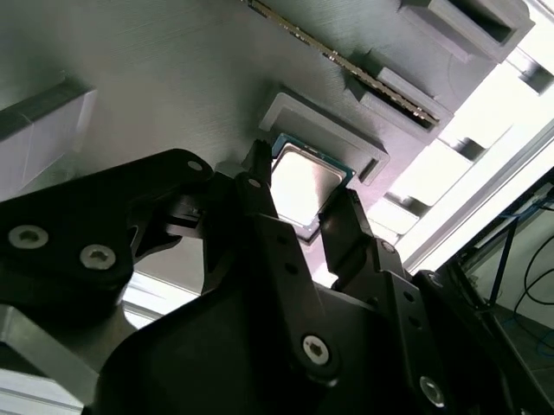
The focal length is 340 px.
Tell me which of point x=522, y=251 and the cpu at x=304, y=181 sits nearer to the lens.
The cpu at x=304, y=181 is nearer the lens.
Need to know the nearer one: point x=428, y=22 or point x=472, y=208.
point x=428, y=22
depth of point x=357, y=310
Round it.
About 9cm from the camera.
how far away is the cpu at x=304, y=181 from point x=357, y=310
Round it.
7cm
